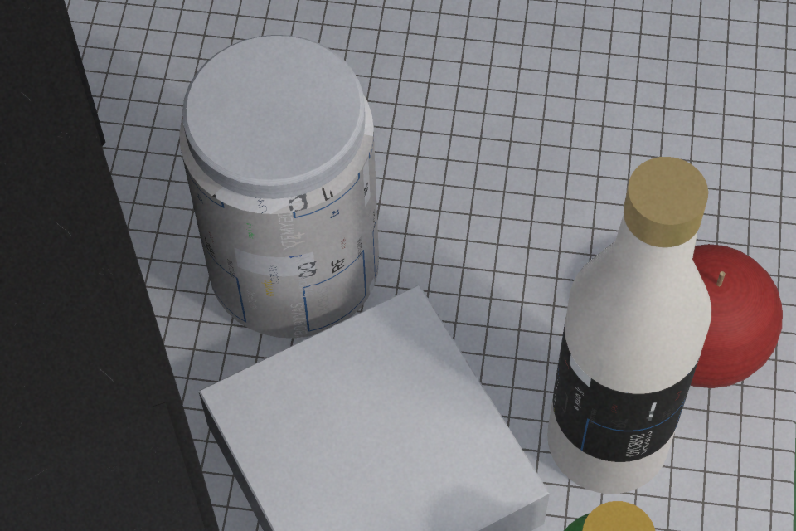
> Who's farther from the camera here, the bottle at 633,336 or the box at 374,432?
The box
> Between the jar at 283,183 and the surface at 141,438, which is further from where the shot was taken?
The jar at 283,183
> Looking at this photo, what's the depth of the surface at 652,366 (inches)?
About 27.6 in
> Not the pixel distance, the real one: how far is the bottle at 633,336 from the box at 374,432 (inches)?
About 6.2 in
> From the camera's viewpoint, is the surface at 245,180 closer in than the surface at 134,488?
No
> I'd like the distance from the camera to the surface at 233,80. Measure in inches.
About 30.1 in
